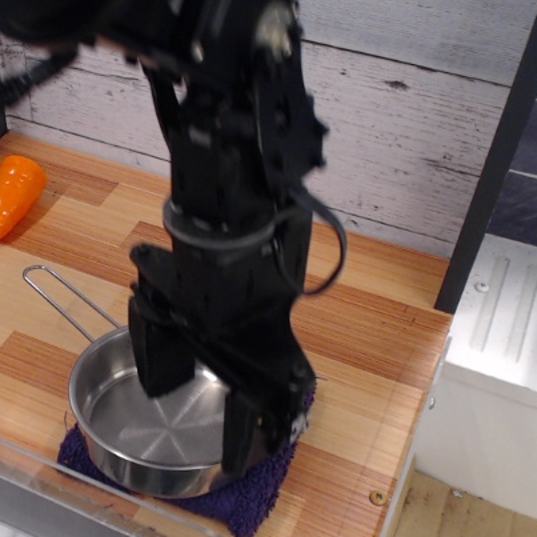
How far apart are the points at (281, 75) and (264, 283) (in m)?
0.085
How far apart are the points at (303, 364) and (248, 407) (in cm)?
2.5
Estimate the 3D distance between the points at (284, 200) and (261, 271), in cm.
2.7
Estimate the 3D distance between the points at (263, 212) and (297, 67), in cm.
5.4
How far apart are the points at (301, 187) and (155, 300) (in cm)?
7.9
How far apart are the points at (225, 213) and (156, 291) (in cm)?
7.8
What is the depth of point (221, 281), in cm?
28.3
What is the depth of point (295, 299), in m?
0.313
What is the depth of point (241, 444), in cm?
30.8
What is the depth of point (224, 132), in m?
0.253
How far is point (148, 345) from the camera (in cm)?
34.3
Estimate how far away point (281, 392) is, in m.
0.294
